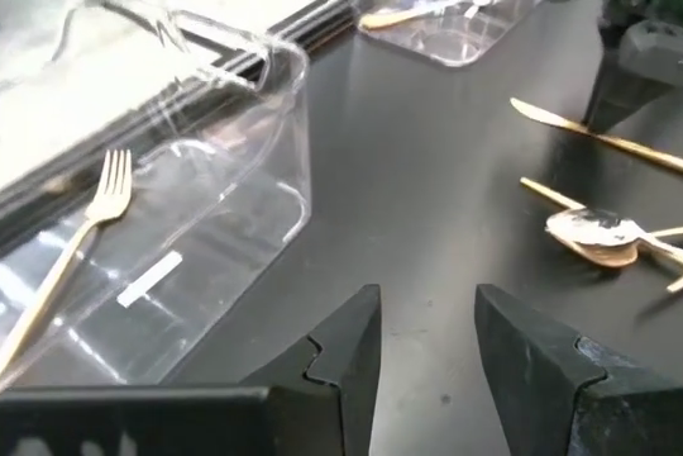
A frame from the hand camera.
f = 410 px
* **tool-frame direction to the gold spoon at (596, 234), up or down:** down
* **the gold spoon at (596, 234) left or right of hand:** right
